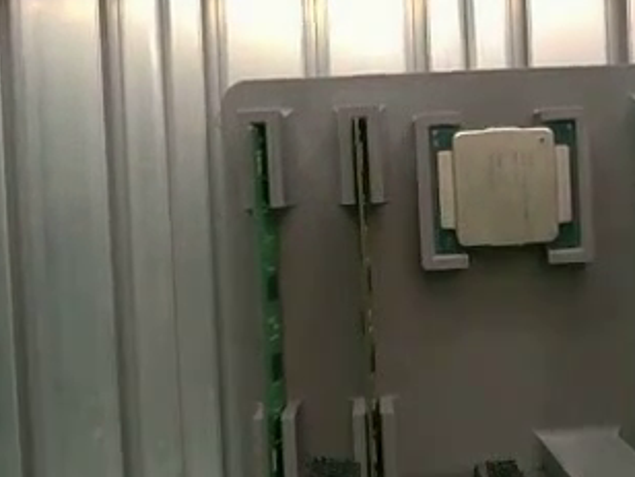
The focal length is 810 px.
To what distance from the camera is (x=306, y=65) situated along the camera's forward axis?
1.053 ft

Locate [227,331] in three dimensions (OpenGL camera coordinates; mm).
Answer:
(-35, -37, -326)

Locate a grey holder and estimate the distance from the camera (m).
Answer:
(510, 343), 0.311 m

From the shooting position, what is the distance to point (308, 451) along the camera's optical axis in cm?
31.5

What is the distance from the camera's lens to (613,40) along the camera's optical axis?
31.5 cm

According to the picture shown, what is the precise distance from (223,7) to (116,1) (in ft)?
0.142

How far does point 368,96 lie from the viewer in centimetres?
31.2

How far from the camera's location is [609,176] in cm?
30.7

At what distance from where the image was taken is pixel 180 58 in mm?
323

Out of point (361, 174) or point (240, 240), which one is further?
point (240, 240)

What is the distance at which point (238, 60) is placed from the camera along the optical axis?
321mm

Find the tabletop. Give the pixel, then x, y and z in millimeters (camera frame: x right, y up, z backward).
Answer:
[77,141], at (-94, 38, -326)

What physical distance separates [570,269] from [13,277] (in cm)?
21.8

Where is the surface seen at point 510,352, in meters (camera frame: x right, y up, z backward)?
(0.075, -0.044, -0.311)

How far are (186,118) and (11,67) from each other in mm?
74

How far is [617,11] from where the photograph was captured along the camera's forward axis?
1.034 feet

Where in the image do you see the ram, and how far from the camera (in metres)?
[269, 316], 0.300 metres

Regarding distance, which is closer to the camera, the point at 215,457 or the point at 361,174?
the point at 361,174

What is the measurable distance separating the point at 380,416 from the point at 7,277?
156mm
